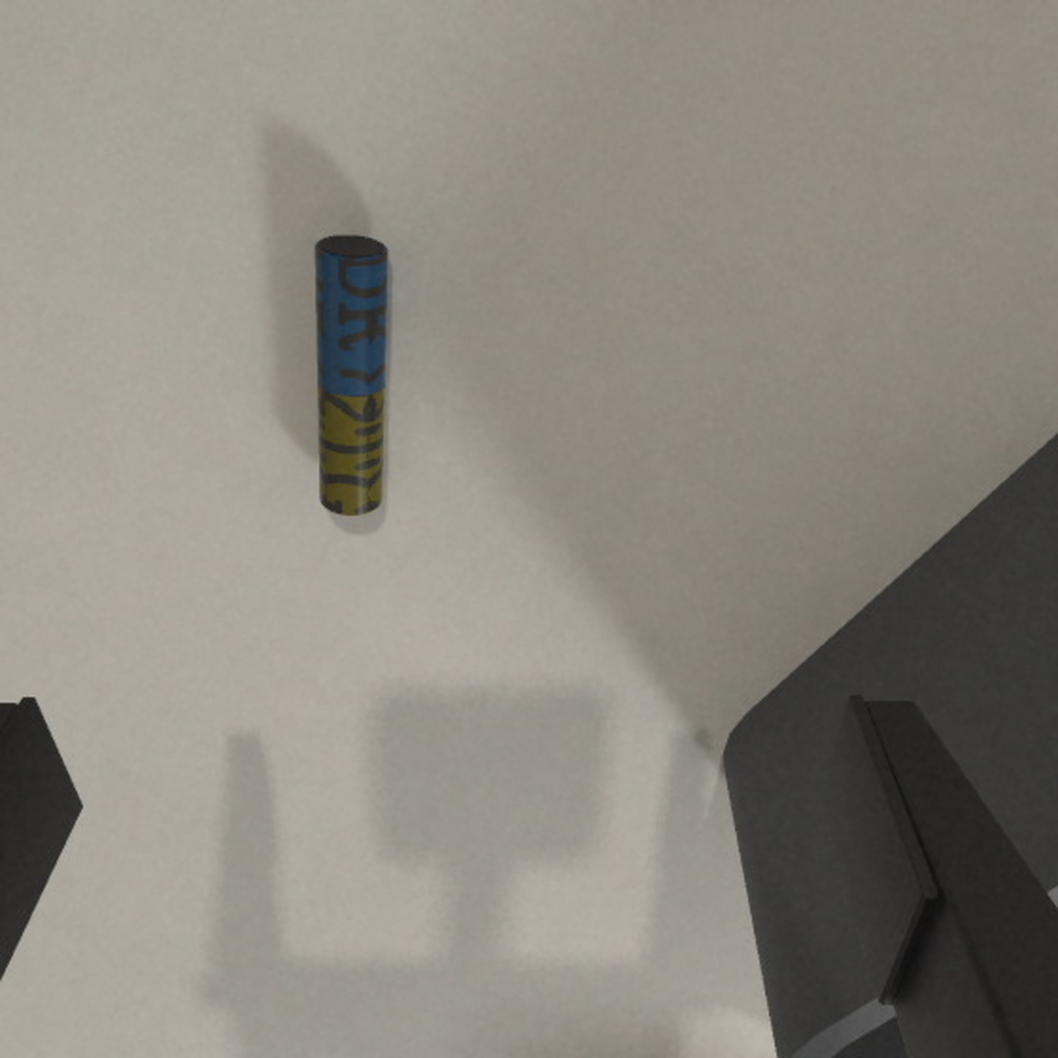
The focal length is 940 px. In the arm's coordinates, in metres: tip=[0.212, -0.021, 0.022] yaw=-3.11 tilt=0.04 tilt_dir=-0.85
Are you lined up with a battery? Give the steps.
Battery: pixel (350, 371)
Going straight down, the gripper lands at: (488, 440)
Error right in the image ~ -0.019 m
Error up in the image ~ 0.018 m
Image right, in the arm's axes = (cos(yaw), sin(yaw)) = (cos(-3.11), sin(-3.11)) = (-1.000, -0.032)
Image up, in the arm's axes = (-sin(yaw), cos(yaw)) = (0.032, -1.000)
Move = error right * image right + error up * image up = -0.019 * (-1.000, -0.032) + 0.018 * (0.032, -1.000) = (0.020, -0.017) m
Goal = tip + move = (0.212, -0.021) + (0.020, -0.017) = (0.232, -0.038) m
Length of the move = sqrt(0.020**2 + (-0.017)**2) = 0.026 m
Lined up (within 0.02 m)? 0.026 >= 0.02, so no
